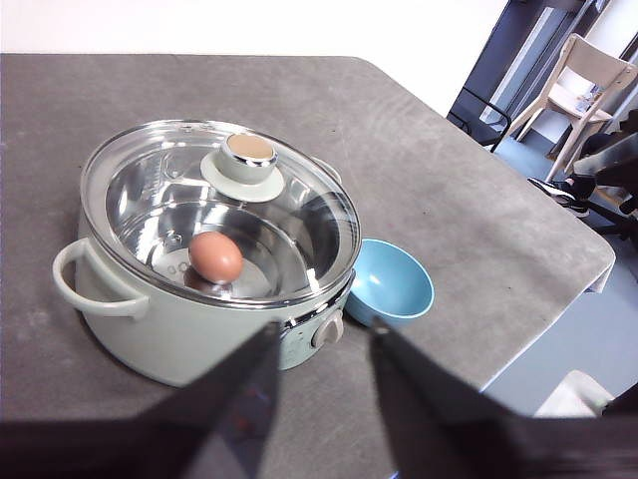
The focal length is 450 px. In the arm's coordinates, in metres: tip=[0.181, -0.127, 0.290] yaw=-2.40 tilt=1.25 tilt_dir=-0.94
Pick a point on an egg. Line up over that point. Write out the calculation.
Egg: pixel (216, 255)
Where the gripper would land: below the picture
Gap right in the picture: about -0.043 m
Gap up in the picture: about 0.229 m
Picture right, in the arm's axes = (cos(yaw), sin(yaw)) = (cos(-2.40), sin(-2.40)) = (-0.737, -0.675)
Picture up, in the arm's axes = (-sin(yaw), cos(yaw)) = (0.675, -0.737)
Move = gap right * picture right + gap up * picture up = -0.043 * (-0.737, -0.675) + 0.229 * (0.675, -0.737) = (0.186, -0.140) m
Target = tip + move = (0.181, -0.127) + (0.186, -0.140) = (0.367, -0.267) m
Distance to move = sqrt(0.186^2 + (-0.140)^2) = 0.233 m
Already lined up (within 0.02 m)? 0.233 >= 0.02, so no
